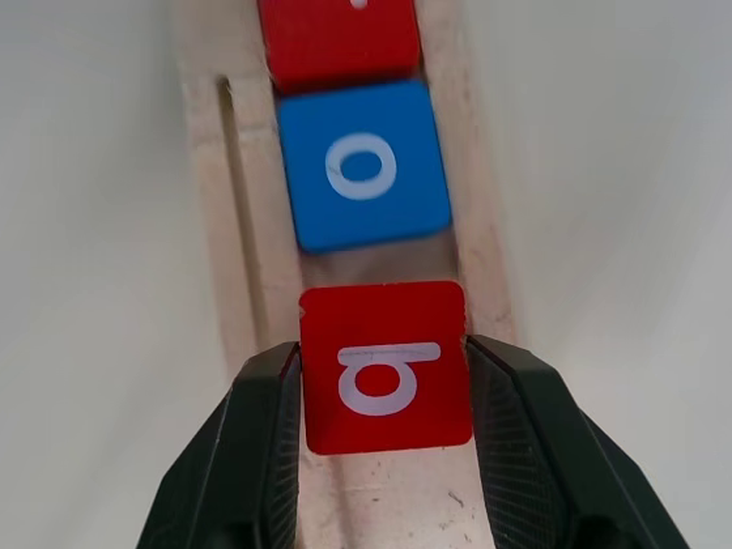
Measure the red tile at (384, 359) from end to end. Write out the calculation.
Actual span: about 3.1 cm
Edge pixels: (380, 285), (390, 448)
Span in the image = sqrt((390 - 380)^2 + (448 - 285)^2) = 163 px
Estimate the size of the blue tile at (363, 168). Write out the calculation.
Actual span: about 3.2 cm
Edge pixels: (351, 89), (376, 242)
Span in the image = sqrt((376 - 351)^2 + (242 - 89)^2) = 155 px
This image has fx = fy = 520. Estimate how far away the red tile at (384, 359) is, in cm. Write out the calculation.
Depth = focal length * actual span / span in the image = 520 * 3.1 / 163 = 9.9 cm
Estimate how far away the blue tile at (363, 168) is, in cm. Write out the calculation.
Depth = focal length * actual span / span in the image = 520 * 3.2 / 155 = 10.7 cm
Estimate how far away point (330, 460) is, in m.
0.110
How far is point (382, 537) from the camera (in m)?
0.111
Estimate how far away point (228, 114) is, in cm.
11.1
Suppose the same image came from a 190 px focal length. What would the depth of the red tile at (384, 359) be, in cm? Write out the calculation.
Depth = focal length * actual span / span in the image = 190 * 3.1 / 163 = 3.6 cm
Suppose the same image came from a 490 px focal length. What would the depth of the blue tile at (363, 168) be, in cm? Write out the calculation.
Depth = focal length * actual span / span in the image = 490 * 3.2 / 155 = 10.1 cm
